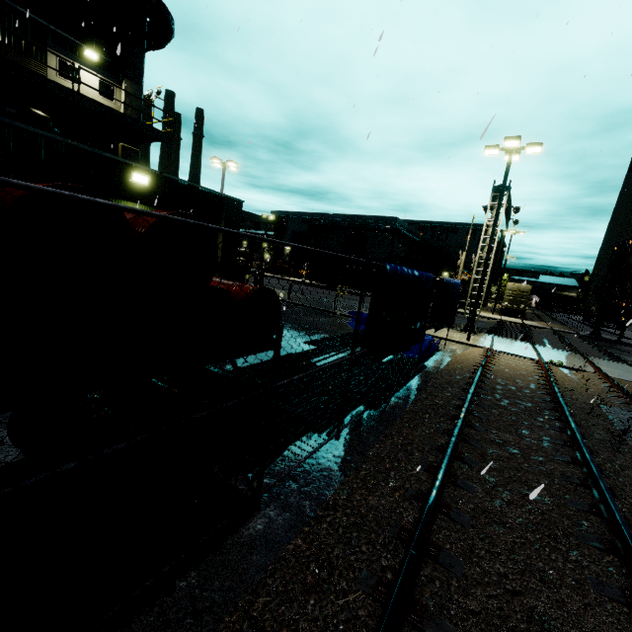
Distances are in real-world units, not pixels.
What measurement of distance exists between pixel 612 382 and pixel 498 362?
12.9ft

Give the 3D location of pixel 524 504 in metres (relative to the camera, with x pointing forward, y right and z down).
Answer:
(4.41, 2.91, 2.62)

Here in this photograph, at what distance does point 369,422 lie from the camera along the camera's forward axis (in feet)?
21.2

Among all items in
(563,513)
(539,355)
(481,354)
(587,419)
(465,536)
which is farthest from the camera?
(539,355)

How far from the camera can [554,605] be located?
118 inches

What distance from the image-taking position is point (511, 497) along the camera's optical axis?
14.8 ft

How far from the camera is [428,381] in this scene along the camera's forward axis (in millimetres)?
9625

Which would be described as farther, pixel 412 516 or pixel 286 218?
pixel 286 218

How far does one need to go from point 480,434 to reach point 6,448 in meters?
7.68

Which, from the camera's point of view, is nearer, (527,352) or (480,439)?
(480,439)

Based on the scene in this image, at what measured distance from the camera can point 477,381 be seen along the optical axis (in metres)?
9.50

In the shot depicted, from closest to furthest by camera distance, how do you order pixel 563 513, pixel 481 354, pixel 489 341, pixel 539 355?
pixel 563 513 → pixel 481 354 → pixel 539 355 → pixel 489 341

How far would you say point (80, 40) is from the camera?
557 inches

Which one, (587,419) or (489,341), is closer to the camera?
(587,419)

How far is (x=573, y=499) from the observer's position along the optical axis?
15.2 feet

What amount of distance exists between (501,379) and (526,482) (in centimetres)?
622

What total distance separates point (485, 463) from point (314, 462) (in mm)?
2880

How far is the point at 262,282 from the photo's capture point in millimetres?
16562

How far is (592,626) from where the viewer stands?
2.87m

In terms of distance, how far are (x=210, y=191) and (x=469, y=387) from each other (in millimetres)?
10983

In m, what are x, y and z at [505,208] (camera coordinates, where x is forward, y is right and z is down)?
(18.84, 11.28, -6.39)

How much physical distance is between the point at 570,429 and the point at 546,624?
548cm

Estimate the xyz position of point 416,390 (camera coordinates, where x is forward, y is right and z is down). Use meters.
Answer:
(8.71, 2.76, 2.06)
